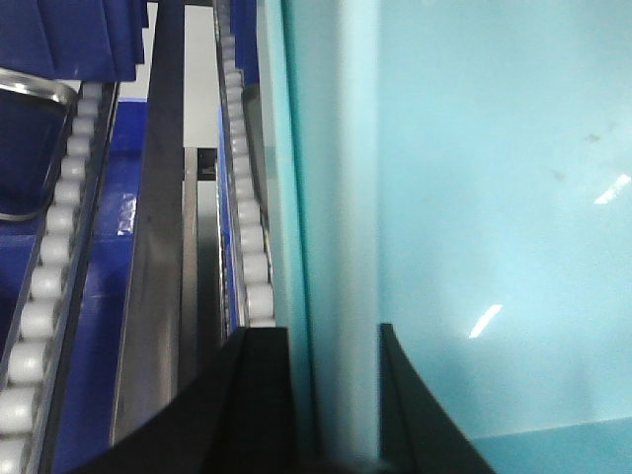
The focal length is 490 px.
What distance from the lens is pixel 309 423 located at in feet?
0.310

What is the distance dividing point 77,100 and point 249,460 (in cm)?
57.4

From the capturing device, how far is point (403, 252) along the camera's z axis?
0.605ft

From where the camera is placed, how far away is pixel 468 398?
0.193 m

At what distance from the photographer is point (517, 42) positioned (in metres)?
0.188

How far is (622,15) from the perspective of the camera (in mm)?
192

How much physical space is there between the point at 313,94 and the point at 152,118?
46.0 cm

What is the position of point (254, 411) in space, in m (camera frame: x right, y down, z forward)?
(-0.008, 0.033, 0.083)

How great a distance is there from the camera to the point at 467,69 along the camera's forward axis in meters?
0.186

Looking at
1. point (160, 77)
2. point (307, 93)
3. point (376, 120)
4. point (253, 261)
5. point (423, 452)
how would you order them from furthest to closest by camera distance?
point (160, 77) > point (253, 261) > point (376, 120) > point (307, 93) > point (423, 452)

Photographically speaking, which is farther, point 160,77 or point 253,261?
point 160,77

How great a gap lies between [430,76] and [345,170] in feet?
0.393

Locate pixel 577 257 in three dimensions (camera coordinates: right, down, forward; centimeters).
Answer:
(11.1, 1.7, 19.8)

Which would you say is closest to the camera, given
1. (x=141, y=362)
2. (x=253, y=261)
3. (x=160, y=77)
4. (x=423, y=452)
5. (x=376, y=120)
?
(x=423, y=452)

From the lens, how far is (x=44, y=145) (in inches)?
20.14

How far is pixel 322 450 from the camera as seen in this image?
3.64 inches

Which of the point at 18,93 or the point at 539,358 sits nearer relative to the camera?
the point at 539,358

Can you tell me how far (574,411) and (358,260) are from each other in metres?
0.170

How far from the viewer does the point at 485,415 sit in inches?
7.67

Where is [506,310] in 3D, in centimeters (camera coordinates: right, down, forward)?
(8.0, 3.8, 19.3)

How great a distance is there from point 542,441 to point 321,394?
149mm

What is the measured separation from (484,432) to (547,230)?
0.277 ft

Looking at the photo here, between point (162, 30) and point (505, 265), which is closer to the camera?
point (505, 265)
